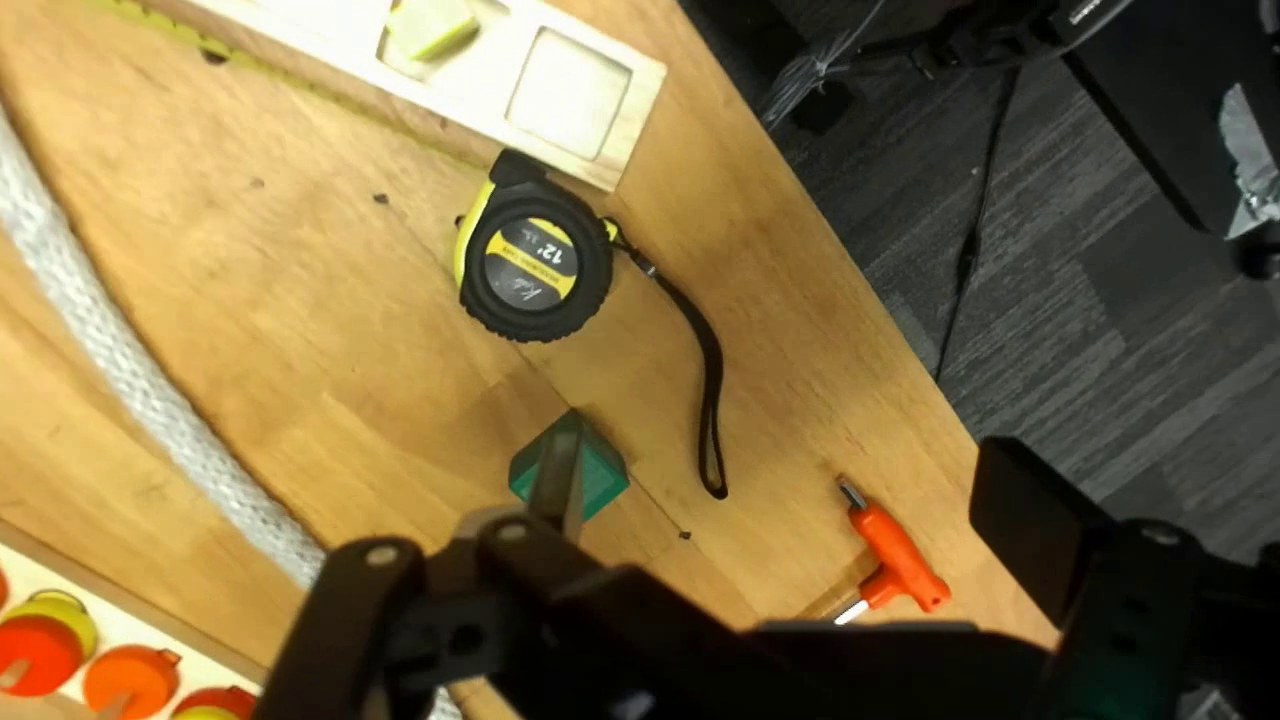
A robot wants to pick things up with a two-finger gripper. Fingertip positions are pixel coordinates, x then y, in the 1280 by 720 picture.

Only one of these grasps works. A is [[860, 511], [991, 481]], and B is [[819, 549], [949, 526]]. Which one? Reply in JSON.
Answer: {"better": "B", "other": "finger_hits_object"}

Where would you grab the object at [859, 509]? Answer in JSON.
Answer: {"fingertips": [[838, 549], [938, 531]]}

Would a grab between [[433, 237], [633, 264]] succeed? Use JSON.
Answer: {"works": true}

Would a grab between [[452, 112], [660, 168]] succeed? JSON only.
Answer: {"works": false, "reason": "slips"}

